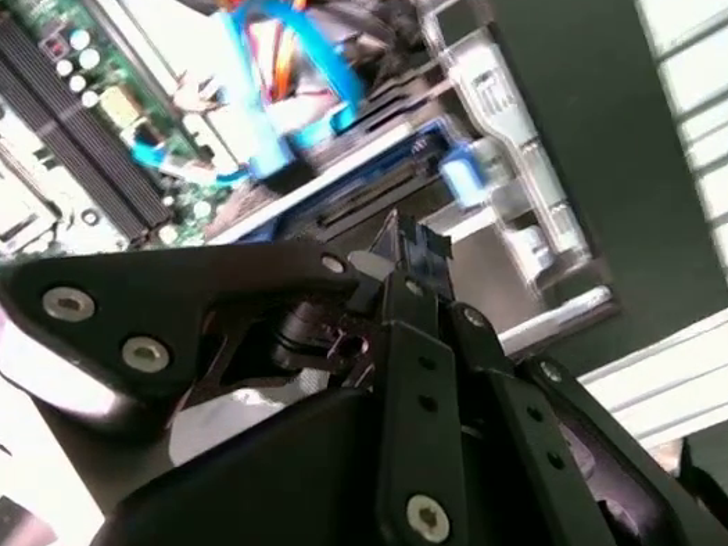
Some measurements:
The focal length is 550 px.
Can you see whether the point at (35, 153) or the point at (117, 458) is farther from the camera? The point at (35, 153).
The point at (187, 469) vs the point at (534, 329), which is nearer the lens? The point at (187, 469).
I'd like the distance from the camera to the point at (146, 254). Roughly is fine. 0.09 metres.
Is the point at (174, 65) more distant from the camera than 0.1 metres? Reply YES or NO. YES.
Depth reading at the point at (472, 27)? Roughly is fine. 0.15 metres.
